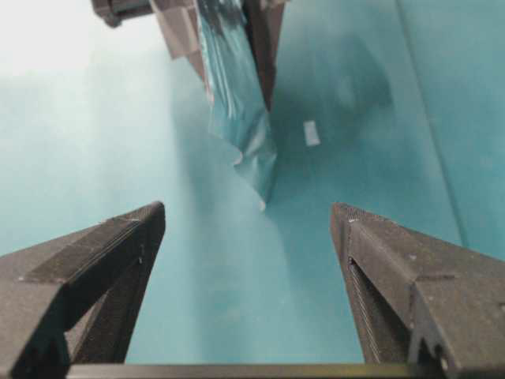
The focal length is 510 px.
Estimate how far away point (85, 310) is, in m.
0.10
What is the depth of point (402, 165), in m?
0.37
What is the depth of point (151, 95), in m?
0.39
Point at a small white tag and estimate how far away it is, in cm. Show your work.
Pixel: (312, 133)
Edges: (307, 120), (314, 146)
Apparent span = √((314 - 307)² + (146 - 120)²) = 27 px
Real span ≈ 2.1 cm
Distance from the camera = focal length × real span / apparent span = 510 × 2.1 / 27 = 39.7 cm
